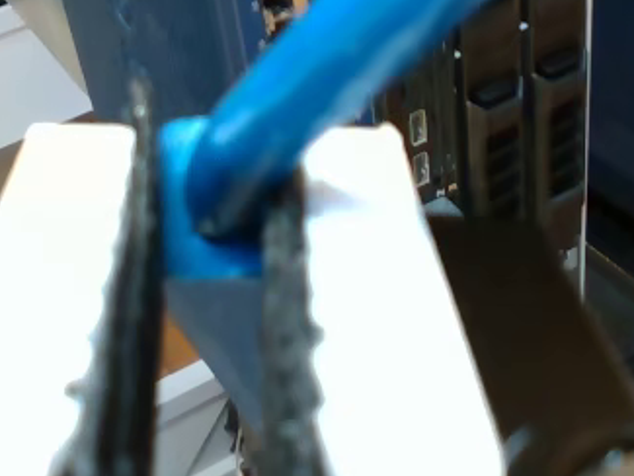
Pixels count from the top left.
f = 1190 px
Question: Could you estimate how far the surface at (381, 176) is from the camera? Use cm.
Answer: The distance between the camera and the surface at (381, 176) comes out to 10.0 cm.

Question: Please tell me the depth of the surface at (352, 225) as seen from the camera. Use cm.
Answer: The distance between the lens and the surface at (352, 225) is 9.2 cm.

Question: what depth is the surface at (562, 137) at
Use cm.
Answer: Relative to the camera, the surface at (562, 137) sits at a depth of 47.5 cm.

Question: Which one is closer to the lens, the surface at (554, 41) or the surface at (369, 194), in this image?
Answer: Between the surface at (554, 41) and the surface at (369, 194), the one closer to the camera is the surface at (369, 194).

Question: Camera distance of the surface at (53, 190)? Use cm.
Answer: The surface at (53, 190) appears at a camera distance of 9.5 cm.

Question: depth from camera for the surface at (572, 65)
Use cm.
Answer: In camera coordinates, the surface at (572, 65) has a depth of 45.7 cm.

